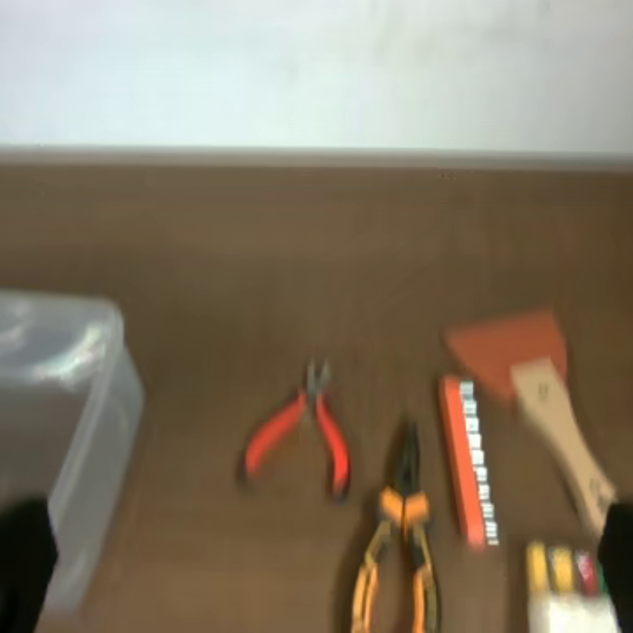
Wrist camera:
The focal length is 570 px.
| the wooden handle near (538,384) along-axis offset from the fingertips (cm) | 29.9 |
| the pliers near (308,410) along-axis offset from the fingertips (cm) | 29.7 |
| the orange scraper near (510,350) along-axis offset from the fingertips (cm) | 33.7 |
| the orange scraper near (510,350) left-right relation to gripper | right |
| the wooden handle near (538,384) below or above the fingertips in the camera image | above |
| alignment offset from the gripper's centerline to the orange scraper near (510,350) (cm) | right 15.2 / down 14.7 |
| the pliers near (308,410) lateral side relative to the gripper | left |
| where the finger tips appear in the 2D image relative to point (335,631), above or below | above |
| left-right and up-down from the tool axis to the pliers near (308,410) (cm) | left 1.1 / down 17.8 |
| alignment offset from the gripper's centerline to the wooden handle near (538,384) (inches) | right 6.4 / down 6.1 |
